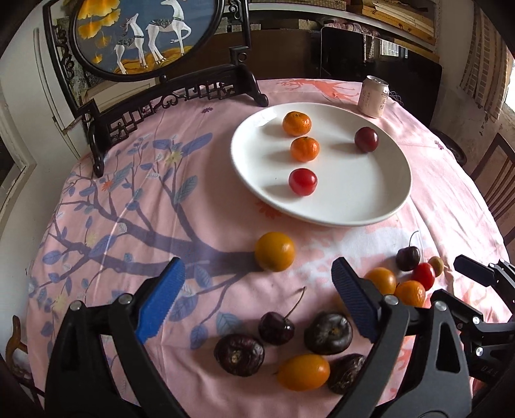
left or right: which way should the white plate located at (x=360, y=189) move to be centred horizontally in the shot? left
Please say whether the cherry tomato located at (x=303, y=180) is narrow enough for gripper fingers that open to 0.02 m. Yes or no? no
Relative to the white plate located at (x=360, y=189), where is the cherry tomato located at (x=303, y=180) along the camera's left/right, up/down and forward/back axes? 0.083 m to the left, 0.007 m up, 0.022 m back
